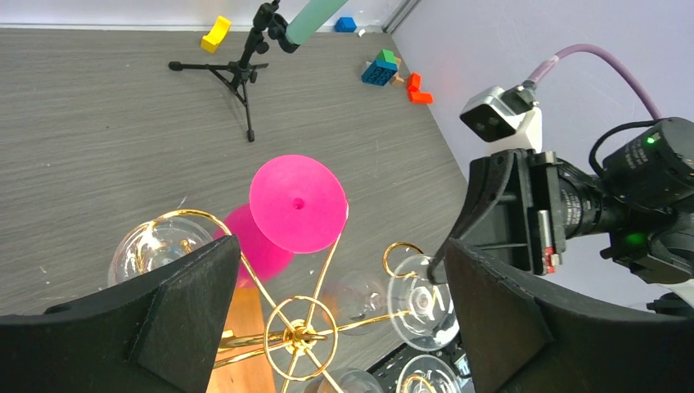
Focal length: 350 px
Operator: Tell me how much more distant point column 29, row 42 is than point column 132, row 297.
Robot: Around 44.7 centimeters, I think.
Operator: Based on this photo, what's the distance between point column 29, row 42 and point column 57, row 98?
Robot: My estimate is 9.9 centimeters.
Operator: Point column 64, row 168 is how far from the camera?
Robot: That's 49.1 centimeters.
